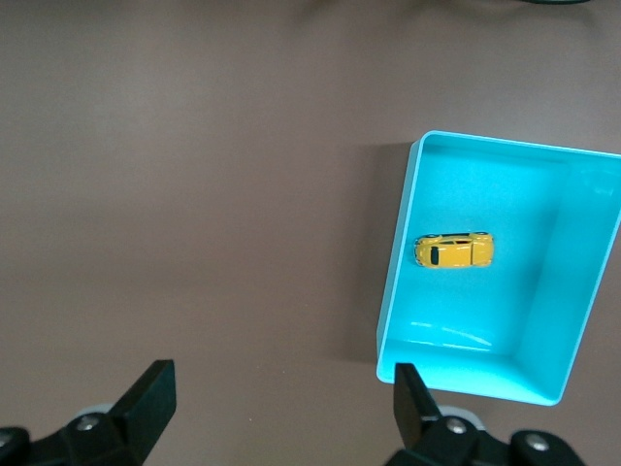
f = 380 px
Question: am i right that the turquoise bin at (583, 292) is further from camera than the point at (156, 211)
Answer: No

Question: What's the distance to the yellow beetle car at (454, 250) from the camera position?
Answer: It's roughly 511 mm from the lens.

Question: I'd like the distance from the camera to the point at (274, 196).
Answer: That's 543 mm.

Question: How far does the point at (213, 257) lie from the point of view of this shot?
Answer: 570 mm from the camera.

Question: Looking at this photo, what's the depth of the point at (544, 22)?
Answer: Close to 471 mm.

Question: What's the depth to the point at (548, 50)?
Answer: 478 mm or so.

